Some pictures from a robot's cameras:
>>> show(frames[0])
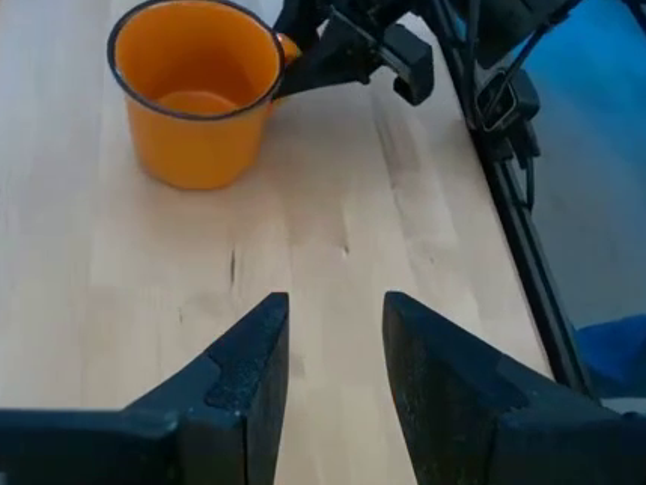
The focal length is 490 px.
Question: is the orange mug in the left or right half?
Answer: Left

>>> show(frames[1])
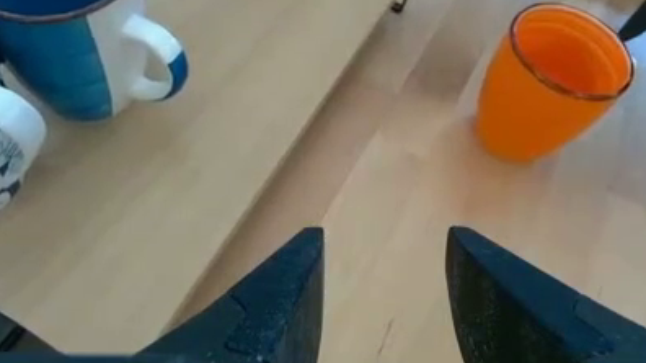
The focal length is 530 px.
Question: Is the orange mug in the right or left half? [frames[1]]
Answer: Right

